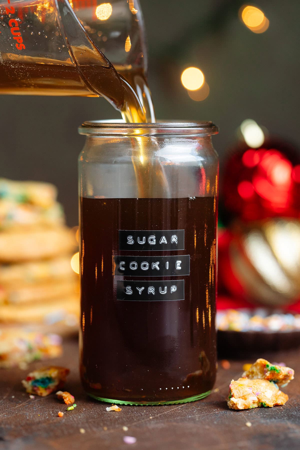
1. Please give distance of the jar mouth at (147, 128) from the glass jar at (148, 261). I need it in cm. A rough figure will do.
roughly 6 centimeters
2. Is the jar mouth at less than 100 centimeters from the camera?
yes
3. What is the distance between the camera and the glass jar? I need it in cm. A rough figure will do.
roughly 41 centimeters
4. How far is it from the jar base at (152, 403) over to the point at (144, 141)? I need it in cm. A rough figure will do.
roughly 12 centimeters
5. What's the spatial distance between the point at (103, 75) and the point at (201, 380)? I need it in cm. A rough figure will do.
roughly 15 centimeters
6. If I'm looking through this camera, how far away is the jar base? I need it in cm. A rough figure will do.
roughly 41 centimeters
